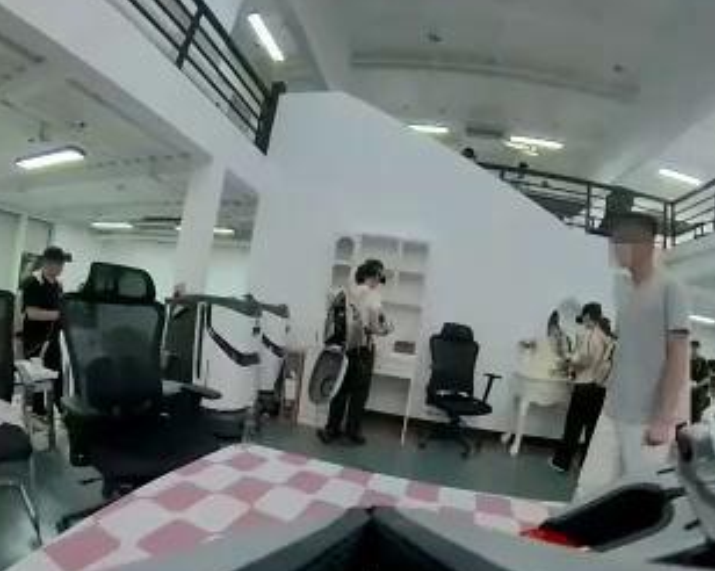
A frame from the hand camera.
The depth of the surface at [597, 379] is 2.58 m.
The z-distance from the camera to the surface at [203, 437] is 1.44 m.
When the surface at [532, 272] and the surface at [381, 47] are compared by camera distance, the farther is the surface at [381, 47].
Relative to the camera, the surface at [409, 226] sits at a depth of 3.58 m.
Comparing the surface at [660, 103] with the surface at [300, 319], the object at greater depth is the surface at [660, 103].
